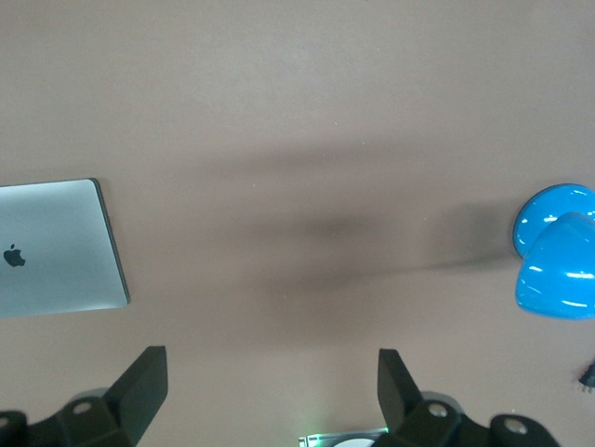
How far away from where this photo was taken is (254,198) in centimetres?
54.3

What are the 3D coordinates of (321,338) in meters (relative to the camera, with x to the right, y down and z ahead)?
(0.037, 0.197, 0.624)

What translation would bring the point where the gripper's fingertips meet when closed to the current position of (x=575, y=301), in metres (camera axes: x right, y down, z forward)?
(0.276, 0.014, 0.179)

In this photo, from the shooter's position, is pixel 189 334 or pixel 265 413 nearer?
pixel 189 334

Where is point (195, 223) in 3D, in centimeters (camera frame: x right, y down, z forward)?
(-16.0, -0.3, 55.2)

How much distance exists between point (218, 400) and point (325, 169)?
46.6 cm

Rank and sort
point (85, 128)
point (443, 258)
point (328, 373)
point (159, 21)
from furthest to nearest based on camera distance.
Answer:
1. point (328, 373)
2. point (443, 258)
3. point (85, 128)
4. point (159, 21)

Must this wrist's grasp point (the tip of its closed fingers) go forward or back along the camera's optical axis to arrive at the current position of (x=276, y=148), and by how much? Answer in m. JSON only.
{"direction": "forward", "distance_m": 0.358}

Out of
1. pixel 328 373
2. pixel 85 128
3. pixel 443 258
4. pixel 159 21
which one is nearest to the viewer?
pixel 159 21

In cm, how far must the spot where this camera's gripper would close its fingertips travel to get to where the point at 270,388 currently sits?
54.8

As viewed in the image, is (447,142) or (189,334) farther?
(189,334)

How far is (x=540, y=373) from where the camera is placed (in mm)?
663

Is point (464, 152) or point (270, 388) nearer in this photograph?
point (464, 152)

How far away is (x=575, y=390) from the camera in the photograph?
67.6 centimetres

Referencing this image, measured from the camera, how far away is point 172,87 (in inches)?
19.34

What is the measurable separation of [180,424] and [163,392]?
635 millimetres

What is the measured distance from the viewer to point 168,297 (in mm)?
590

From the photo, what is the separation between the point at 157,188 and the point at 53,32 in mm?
237

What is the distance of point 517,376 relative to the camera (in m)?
0.663

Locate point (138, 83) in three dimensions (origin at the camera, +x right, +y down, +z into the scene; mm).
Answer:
(-221, -193, 488)

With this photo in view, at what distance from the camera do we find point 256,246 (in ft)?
1.859

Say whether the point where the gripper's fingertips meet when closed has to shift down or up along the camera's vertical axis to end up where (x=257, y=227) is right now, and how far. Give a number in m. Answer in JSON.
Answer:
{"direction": "up", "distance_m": 0.056}

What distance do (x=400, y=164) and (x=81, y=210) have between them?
479mm

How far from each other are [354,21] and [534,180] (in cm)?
35.8

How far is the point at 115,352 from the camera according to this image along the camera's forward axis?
0.620 m

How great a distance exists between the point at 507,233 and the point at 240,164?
0.434 m

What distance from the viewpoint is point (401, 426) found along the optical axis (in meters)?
0.099
